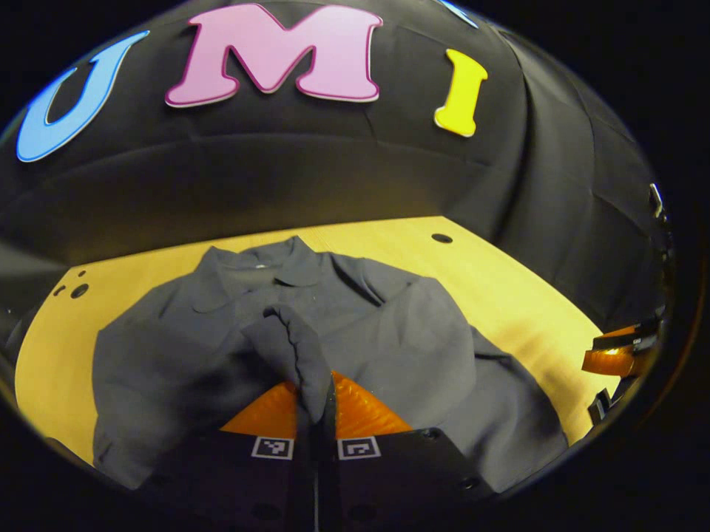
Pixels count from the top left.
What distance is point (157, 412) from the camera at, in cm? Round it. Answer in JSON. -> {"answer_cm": 11}
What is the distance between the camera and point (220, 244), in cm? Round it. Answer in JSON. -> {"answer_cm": 44}
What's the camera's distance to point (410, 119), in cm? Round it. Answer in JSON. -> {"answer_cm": 39}
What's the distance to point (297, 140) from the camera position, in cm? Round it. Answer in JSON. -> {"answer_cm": 35}
